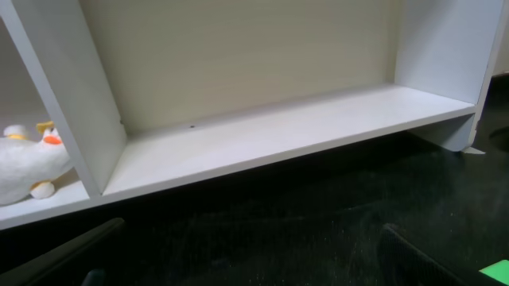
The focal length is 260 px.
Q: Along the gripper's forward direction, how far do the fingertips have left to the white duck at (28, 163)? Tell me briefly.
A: About 5.8 inches along the axis.
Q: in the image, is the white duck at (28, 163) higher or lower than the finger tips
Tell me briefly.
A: In the image, the white duck at (28, 163) appears higher than the finger tips.
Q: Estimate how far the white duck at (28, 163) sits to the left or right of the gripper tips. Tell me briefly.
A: That's 10.5 inches left.
